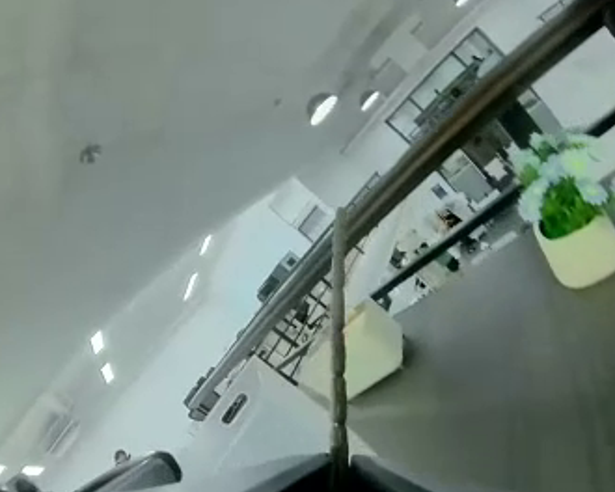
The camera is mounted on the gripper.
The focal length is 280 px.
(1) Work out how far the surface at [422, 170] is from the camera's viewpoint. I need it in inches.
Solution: 23.6
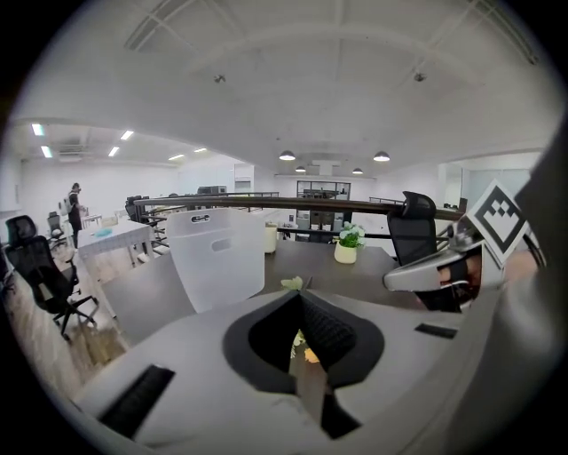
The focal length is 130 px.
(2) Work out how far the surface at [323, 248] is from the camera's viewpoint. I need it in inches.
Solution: 28.4
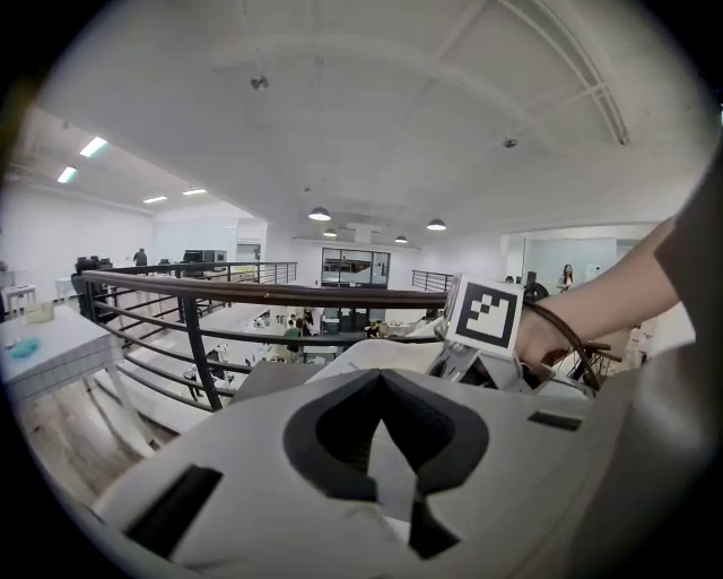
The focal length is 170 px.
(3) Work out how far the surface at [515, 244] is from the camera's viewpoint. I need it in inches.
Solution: 137.2
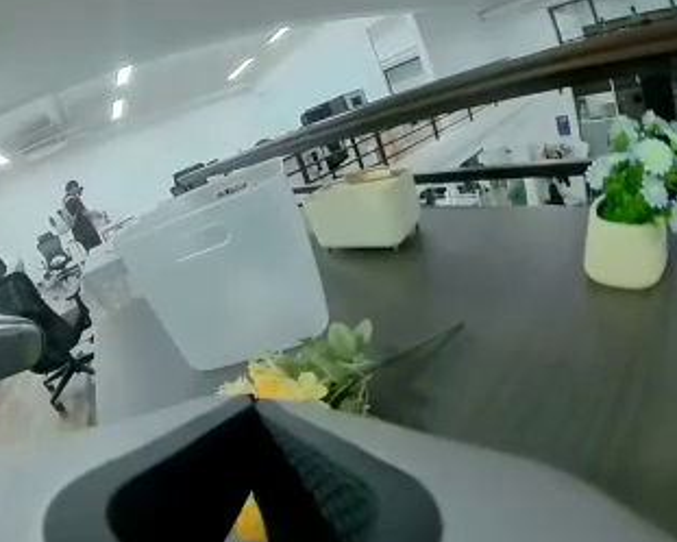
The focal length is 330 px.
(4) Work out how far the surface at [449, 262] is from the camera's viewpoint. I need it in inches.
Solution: 20.3
